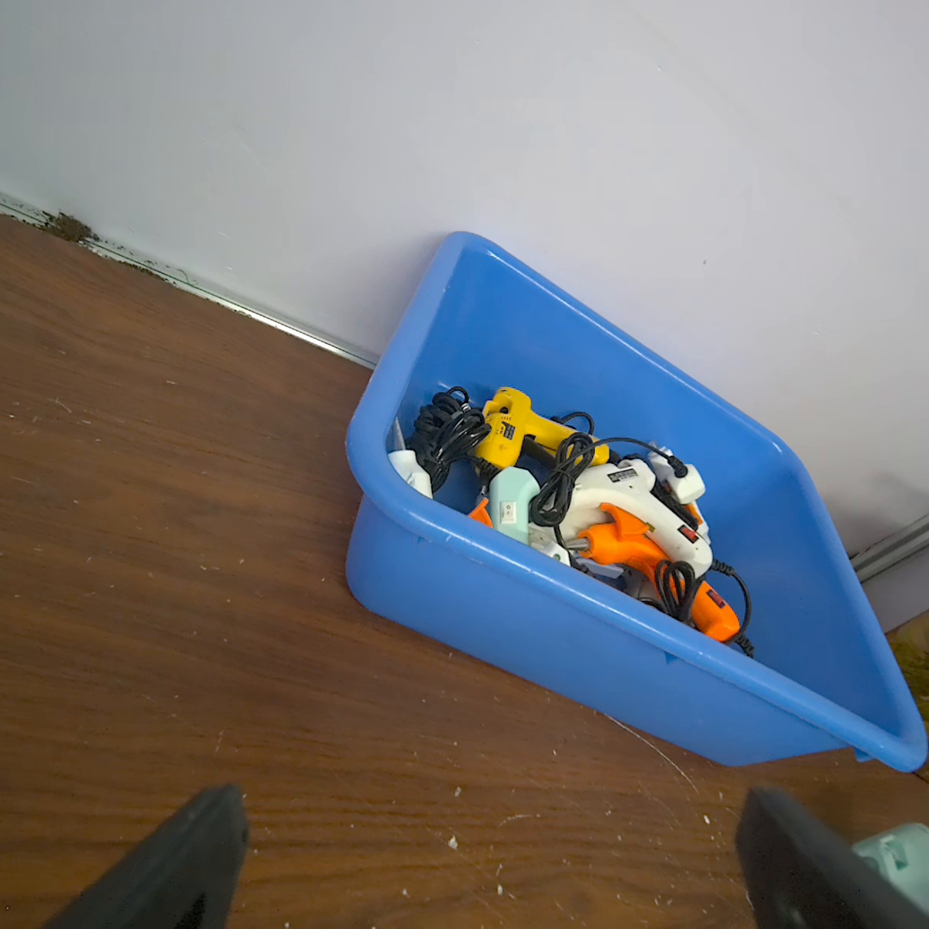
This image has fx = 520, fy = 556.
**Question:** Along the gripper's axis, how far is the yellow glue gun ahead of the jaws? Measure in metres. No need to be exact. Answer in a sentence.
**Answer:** In the gripper's forward direction, the gap from the tips to the yellow glue gun measures 0.33m.

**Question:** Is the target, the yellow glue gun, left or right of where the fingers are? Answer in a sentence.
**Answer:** Horizontally, the yellow glue gun is offset from the gripper to the right.

